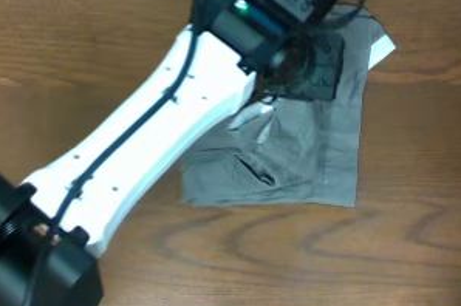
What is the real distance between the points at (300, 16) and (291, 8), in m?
0.010
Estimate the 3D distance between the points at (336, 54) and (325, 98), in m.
0.043
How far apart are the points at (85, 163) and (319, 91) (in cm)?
29.7
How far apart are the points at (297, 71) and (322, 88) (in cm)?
4.9
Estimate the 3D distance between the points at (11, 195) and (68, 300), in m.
0.075
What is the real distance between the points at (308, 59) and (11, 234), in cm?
31.4
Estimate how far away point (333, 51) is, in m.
0.680
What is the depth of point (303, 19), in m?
0.570
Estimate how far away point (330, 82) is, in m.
0.679
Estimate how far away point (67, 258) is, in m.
0.432
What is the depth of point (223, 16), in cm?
52.2
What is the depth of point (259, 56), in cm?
50.9
